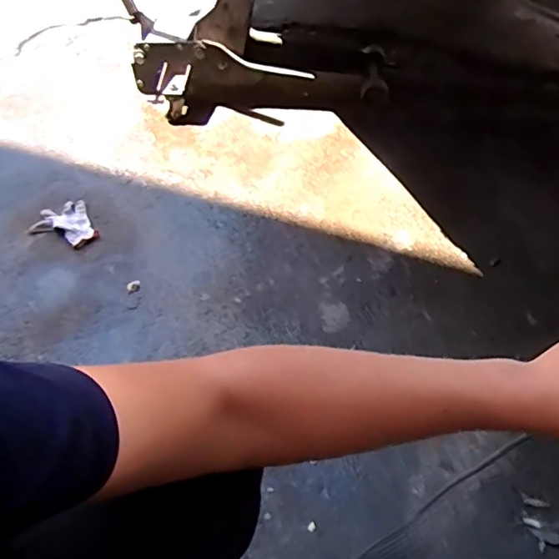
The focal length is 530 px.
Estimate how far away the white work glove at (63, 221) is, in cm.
125.2
